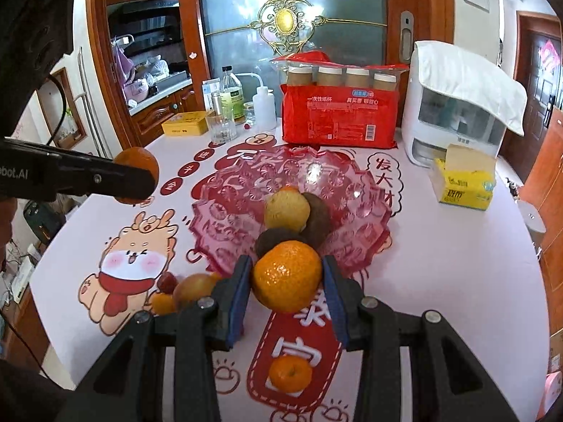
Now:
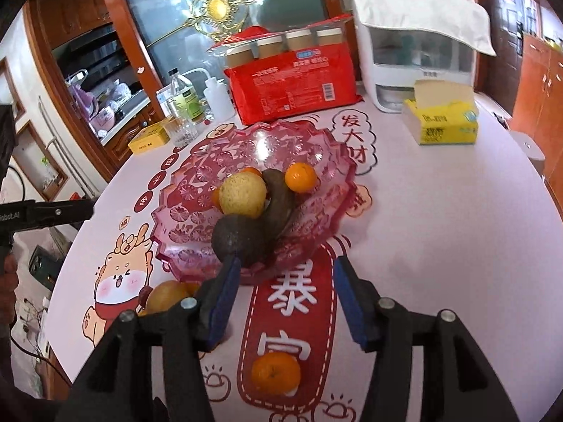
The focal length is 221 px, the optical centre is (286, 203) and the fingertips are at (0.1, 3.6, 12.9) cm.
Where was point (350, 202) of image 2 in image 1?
[380, 243]
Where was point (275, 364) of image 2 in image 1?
[297, 366]
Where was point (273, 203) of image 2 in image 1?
[312, 225]
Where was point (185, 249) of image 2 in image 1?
[222, 248]
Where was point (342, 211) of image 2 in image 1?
[372, 250]
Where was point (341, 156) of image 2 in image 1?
[379, 199]
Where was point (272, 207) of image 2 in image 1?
[311, 228]
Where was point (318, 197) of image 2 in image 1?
[350, 229]
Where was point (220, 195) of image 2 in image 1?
[268, 206]
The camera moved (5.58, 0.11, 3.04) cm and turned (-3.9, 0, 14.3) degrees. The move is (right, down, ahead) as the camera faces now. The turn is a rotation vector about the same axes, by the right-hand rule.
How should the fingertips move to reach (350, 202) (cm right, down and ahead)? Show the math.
Match in image 1: (380, 243)
Lens distortion: too large to triangulate
Depth by eye ≈ 20.7 cm
Right of the camera = (x − centre x) × depth ÷ focal length = (350 − 286) × 20.7 ÷ 221 = 6.0 cm
Down from the camera = (y − centre y) × depth ÷ focal length = (202 − 203) × 20.7 ÷ 221 = -0.1 cm
Offset = (right, down, depth) − fingertips = (6.0, -0.1, 20.7) − (0.1, 3.6, 12.9) = (5.9, -3.7, 7.8) cm
If I closed now, would that point be between the fingertips? no
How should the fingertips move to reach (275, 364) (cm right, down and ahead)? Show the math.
Match in image 1: (297, 366)
Lens distortion: too large to triangulate
Depth by eye ≈ 15.2 cm
Right of the camera ≈ -1.0 cm
Down from the camera ≈ 13.9 cm
Offset = (right, down, depth) − fingertips = (-1.0, 13.9, 15.2) − (0.1, 3.6, 12.9) = (-1.1, 10.3, 2.3) cm
If I closed now, would that point be between the fingertips? no
